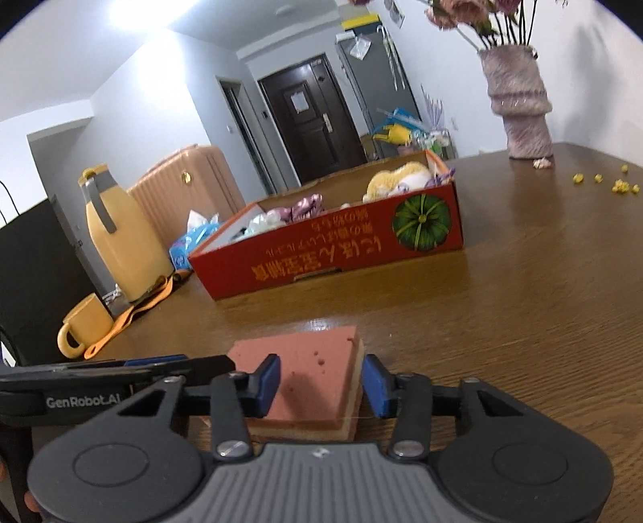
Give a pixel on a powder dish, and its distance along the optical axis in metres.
The camera can't see the powder dish from here.
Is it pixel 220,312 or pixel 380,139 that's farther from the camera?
Pixel 380,139.
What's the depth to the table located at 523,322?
0.17 m.
